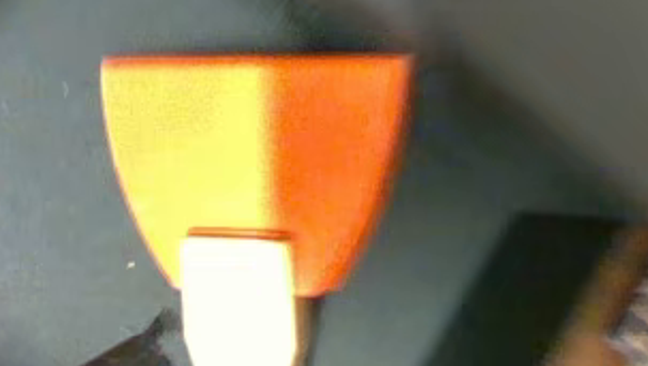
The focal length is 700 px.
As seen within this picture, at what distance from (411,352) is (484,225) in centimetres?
5.5

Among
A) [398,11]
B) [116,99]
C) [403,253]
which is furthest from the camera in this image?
[403,253]

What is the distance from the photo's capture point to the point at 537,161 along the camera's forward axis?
210mm

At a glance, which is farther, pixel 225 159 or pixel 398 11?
pixel 225 159

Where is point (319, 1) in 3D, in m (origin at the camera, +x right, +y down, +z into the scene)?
(-0.001, -0.052, 0.198)

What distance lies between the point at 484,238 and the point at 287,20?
0.366ft

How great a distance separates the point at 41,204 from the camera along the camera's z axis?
0.235 metres

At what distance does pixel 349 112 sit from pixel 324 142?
0.012m

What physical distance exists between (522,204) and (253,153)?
10.0 centimetres

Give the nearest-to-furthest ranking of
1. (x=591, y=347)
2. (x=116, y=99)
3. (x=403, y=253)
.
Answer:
1. (x=116, y=99)
2. (x=403, y=253)
3. (x=591, y=347)

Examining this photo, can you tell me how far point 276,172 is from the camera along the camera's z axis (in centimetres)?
22.0

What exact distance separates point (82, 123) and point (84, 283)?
0.166 feet

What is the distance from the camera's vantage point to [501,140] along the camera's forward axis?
0.212 metres

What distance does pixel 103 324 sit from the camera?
0.786ft

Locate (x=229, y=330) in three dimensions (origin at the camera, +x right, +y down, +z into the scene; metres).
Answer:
(-0.027, 0.044, 0.221)

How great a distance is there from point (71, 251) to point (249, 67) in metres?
0.080

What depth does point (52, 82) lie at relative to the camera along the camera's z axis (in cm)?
23.5

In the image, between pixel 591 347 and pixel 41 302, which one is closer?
pixel 41 302

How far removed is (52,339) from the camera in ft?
0.776

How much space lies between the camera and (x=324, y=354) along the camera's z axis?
0.255 metres

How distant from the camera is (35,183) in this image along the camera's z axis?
0.768 ft

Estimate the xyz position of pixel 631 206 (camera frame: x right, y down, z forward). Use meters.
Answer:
(0.094, 0.008, 0.200)

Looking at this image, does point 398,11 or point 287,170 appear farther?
point 287,170
